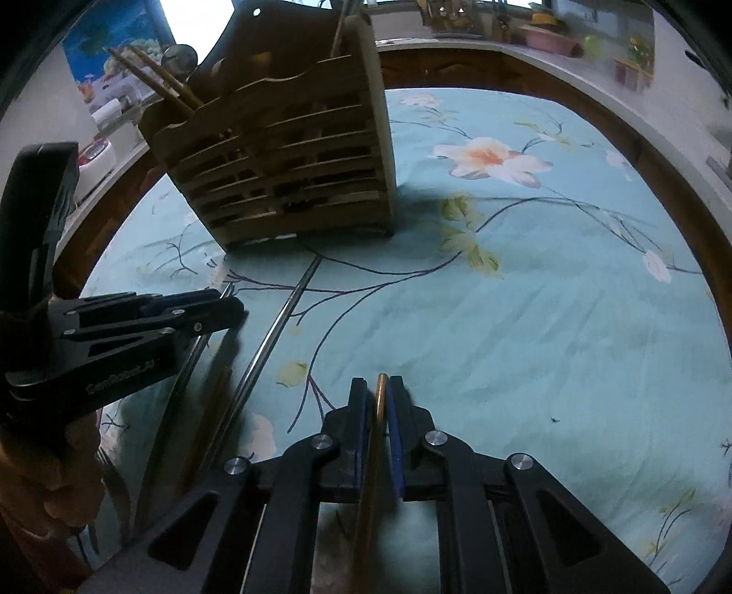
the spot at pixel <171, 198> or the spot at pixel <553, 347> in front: The spot at pixel <553, 347>
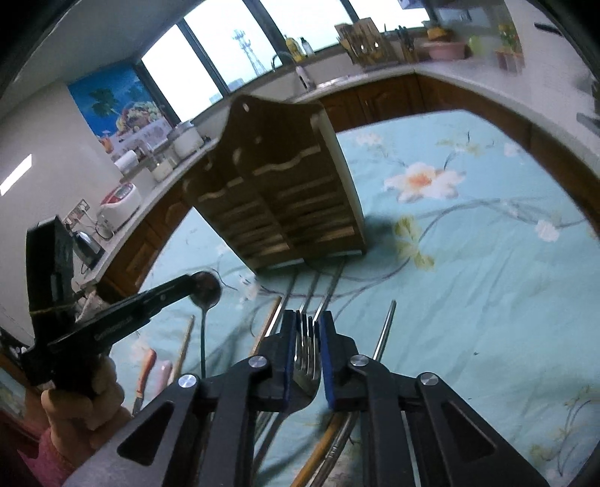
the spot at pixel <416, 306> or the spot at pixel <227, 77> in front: The spot at pixel <416, 306>
